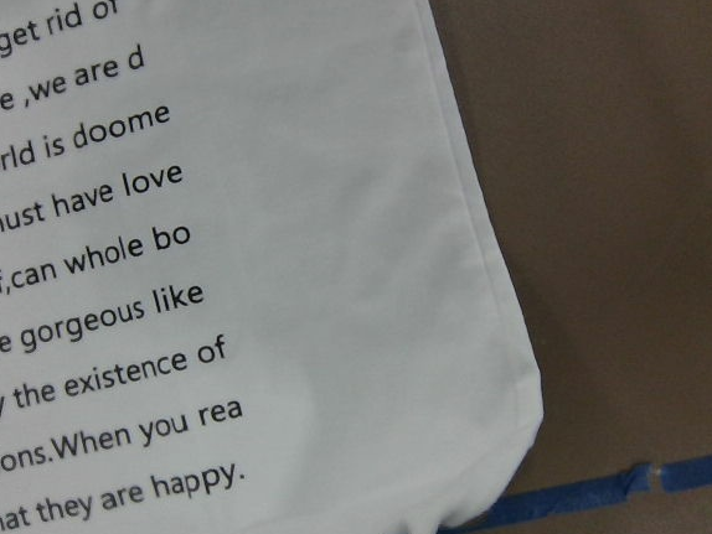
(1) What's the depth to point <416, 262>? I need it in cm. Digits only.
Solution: 20.0
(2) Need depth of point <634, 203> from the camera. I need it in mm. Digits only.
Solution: 193
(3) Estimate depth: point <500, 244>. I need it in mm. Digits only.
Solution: 199
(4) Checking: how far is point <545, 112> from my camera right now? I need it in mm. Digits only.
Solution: 197
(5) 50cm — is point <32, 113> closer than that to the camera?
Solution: Yes.
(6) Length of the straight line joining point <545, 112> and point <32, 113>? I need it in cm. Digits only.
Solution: 18.9
